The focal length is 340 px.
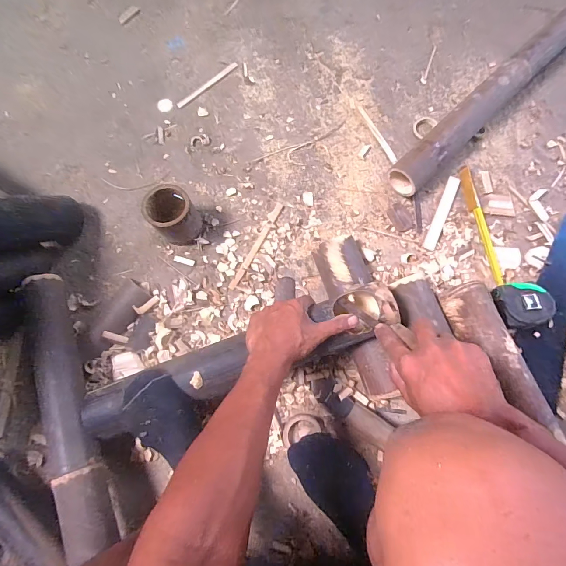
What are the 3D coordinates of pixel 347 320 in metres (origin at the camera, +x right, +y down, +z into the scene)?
(0.093, 0.054, 0.480)

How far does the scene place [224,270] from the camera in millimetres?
630

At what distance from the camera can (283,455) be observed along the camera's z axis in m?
0.556

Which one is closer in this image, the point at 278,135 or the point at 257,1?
the point at 278,135

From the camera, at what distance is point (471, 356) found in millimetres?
322

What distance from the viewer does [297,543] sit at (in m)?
0.520

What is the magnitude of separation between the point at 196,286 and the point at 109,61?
0.551m

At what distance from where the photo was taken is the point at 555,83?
28.30 inches

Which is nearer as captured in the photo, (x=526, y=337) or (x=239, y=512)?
(x=239, y=512)

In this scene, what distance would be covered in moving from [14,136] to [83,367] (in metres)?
0.498

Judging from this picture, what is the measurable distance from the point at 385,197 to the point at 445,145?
5.37 inches

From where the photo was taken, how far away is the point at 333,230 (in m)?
0.646

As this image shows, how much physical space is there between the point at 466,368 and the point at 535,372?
37.4 centimetres

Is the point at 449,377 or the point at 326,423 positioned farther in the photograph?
the point at 326,423

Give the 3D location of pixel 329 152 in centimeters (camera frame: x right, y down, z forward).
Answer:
(9.5, -26.6, 68.3)

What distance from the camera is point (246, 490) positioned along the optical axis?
0.303m

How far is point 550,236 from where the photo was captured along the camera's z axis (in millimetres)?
634

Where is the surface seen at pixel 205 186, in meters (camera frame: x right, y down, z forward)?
(-0.156, -0.194, 0.673)

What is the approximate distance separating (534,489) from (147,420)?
459mm

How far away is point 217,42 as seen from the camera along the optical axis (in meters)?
0.739

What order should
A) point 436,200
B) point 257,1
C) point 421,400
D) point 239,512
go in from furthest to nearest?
point 257,1 > point 436,200 > point 421,400 > point 239,512

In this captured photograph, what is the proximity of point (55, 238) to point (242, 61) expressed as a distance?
53.2 cm

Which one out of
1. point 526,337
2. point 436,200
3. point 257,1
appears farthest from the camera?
point 257,1
